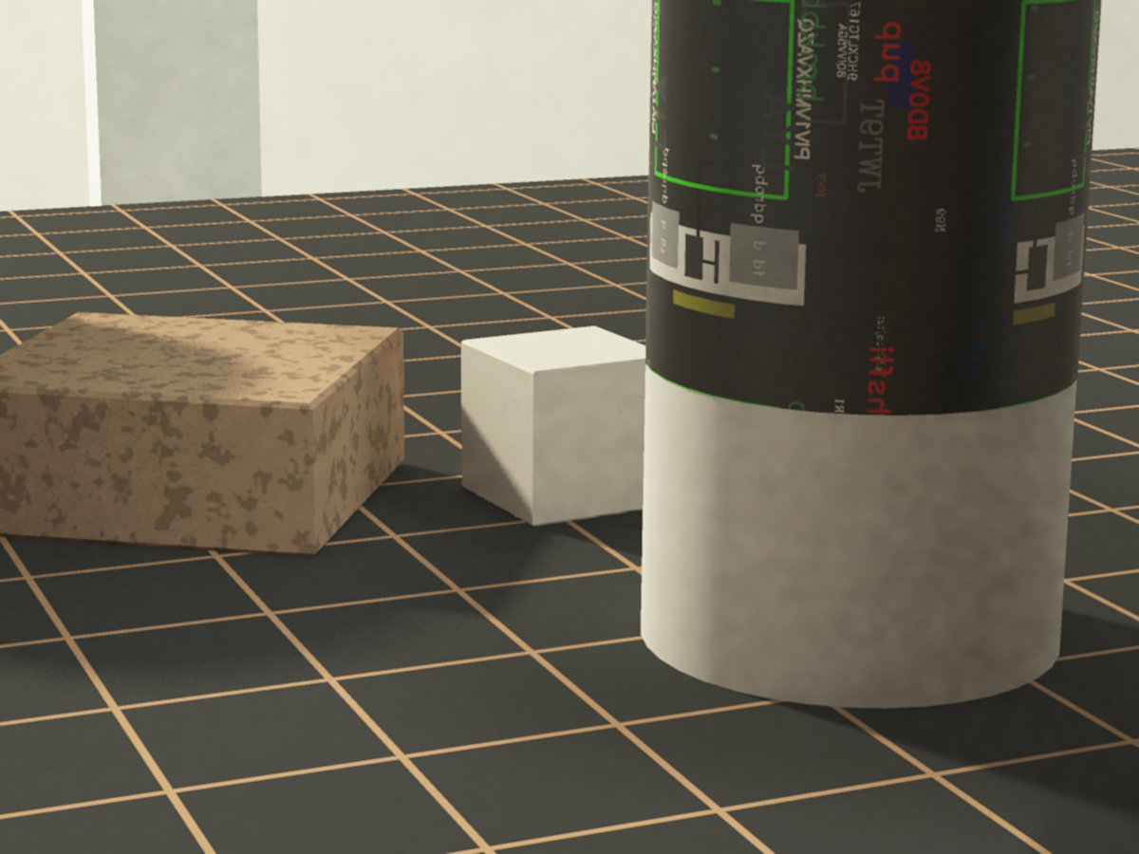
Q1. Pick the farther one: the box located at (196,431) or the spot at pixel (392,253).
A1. spot at pixel (392,253)

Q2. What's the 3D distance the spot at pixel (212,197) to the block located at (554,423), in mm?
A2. 1228

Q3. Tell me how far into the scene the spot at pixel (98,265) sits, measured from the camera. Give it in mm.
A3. 616

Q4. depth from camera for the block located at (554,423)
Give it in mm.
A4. 398

